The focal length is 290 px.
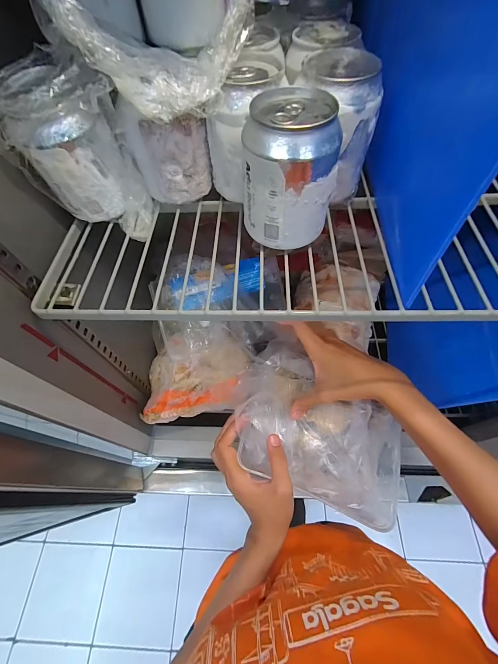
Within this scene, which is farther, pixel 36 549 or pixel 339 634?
pixel 36 549

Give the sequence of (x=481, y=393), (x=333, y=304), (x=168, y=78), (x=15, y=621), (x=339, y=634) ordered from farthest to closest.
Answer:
(x=15, y=621)
(x=333, y=304)
(x=481, y=393)
(x=339, y=634)
(x=168, y=78)

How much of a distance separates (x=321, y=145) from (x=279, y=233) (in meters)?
0.063

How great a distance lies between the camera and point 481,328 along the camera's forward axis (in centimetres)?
34.3

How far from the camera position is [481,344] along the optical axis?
343 millimetres

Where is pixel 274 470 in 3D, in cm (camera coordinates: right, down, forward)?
(2.9, 15.9, 32.9)

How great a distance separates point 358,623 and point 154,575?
136.2cm

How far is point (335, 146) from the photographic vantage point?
0.175 meters

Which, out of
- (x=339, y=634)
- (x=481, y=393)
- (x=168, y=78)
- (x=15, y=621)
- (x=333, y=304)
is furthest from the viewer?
(x=15, y=621)

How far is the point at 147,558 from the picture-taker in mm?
1225

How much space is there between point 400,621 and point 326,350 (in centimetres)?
23.1

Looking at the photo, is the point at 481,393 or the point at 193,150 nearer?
the point at 193,150

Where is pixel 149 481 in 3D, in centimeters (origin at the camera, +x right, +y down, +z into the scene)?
(-17.6, 26.3, 50.5)

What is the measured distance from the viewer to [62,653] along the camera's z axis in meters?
1.107

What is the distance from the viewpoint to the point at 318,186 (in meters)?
0.189

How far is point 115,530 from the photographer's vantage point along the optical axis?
121.9 centimetres

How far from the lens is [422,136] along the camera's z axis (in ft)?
0.726

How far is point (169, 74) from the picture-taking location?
7.22 inches

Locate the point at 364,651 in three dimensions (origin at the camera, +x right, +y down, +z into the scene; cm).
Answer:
(8.0, 22.3, 20.0)

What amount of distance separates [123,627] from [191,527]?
403 mm

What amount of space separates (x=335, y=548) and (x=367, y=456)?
0.129 meters

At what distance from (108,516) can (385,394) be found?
139.2 cm

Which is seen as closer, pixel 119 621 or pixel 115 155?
pixel 115 155
